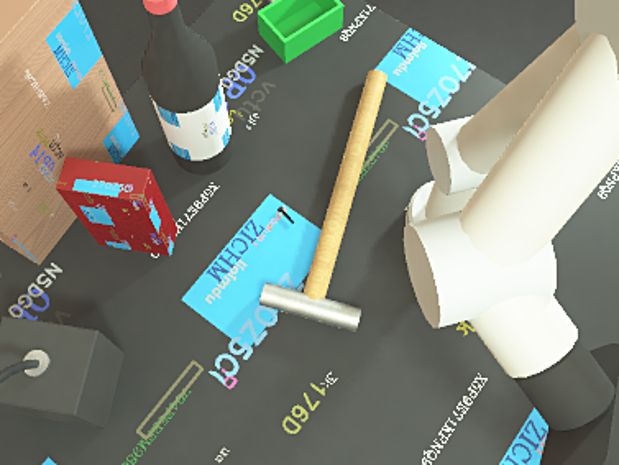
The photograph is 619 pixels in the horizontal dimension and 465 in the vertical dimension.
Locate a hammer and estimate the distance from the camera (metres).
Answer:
(334, 225), 0.849 metres

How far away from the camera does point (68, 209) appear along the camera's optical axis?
85.2cm

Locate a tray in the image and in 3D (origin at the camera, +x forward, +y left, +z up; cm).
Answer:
[298, 15], at (98.0, 1.5, 29.0)

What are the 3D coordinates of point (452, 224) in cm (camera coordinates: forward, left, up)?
(44.7, -8.5, 0.5)

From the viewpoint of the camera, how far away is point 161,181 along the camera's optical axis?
898 millimetres

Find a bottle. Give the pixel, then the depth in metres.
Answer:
(184, 82), 0.718 metres

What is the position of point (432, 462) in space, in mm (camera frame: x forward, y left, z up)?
(784, -127, -237)

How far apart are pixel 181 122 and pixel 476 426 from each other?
0.45m

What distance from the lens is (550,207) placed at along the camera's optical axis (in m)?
0.41

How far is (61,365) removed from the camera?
70.6 cm

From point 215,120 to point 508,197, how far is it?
456 millimetres

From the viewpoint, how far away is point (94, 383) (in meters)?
0.73

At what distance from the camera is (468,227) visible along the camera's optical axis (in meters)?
0.44

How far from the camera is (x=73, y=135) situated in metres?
0.78

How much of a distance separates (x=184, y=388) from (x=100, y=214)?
0.686 ft

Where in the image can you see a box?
[119, 204]

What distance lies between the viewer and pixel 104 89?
31.03 inches
